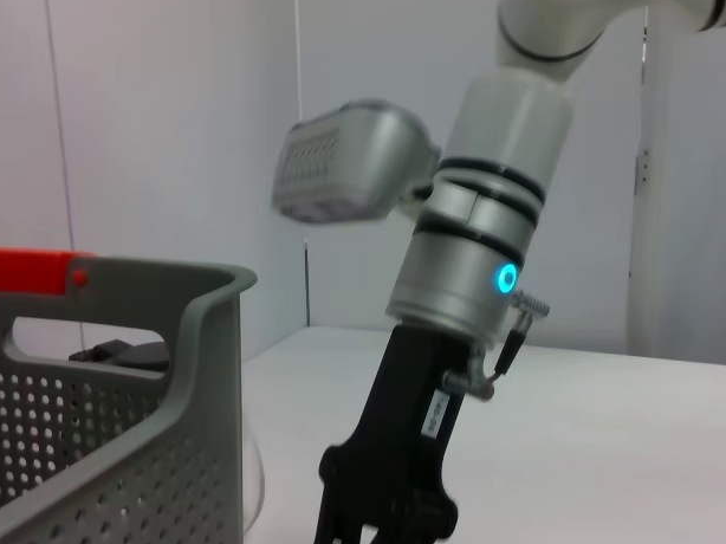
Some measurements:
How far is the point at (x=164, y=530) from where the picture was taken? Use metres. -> roughly 0.276 metres
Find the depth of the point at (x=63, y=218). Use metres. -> roughly 0.549 metres
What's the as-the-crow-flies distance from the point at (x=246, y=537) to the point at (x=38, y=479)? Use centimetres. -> roughly 12.9 centimetres
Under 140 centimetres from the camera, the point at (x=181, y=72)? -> yes
